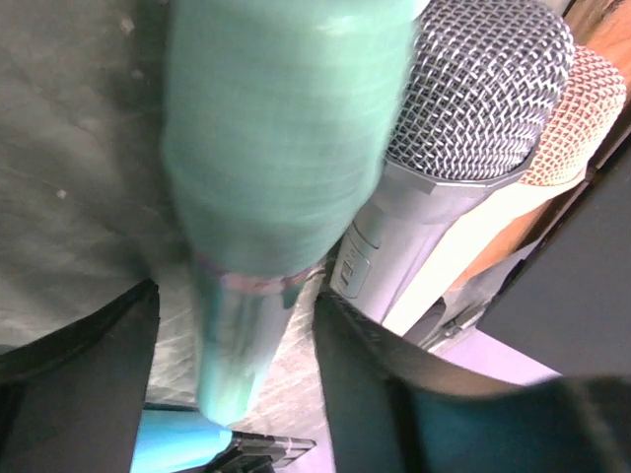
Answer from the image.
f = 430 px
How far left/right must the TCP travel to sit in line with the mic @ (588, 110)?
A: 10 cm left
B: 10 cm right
B

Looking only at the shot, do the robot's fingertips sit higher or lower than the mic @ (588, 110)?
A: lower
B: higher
A

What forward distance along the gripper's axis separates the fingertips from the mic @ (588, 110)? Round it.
3 cm

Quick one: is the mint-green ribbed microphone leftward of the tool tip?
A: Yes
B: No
B

